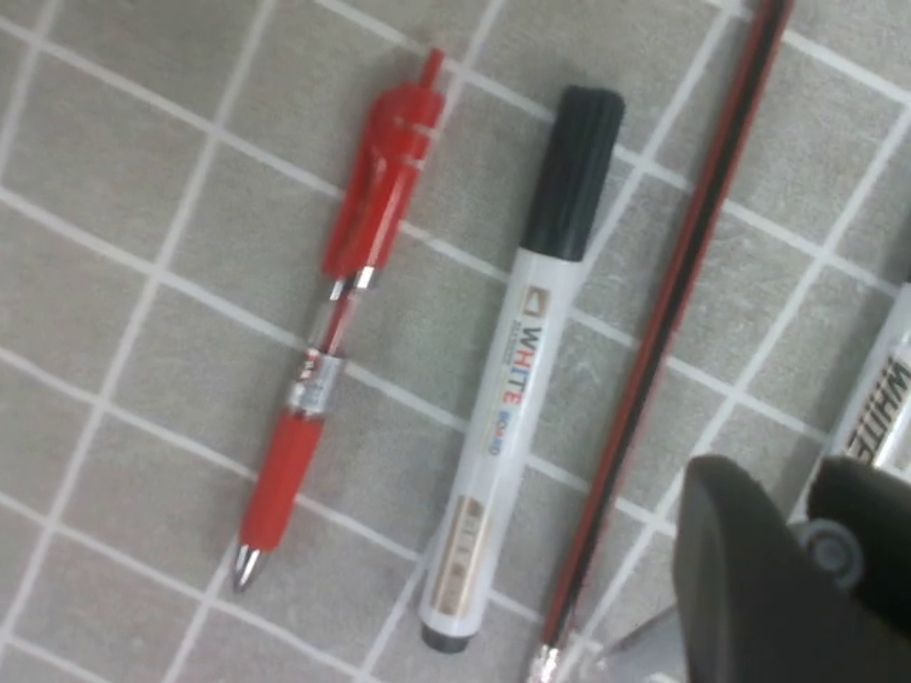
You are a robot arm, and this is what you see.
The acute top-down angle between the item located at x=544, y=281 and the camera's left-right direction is 76 degrees.
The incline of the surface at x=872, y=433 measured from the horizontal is 14 degrees.
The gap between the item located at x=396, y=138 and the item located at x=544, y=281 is 26 millimetres.
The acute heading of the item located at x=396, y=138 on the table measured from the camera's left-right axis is 70 degrees.
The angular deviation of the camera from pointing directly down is 12 degrees.
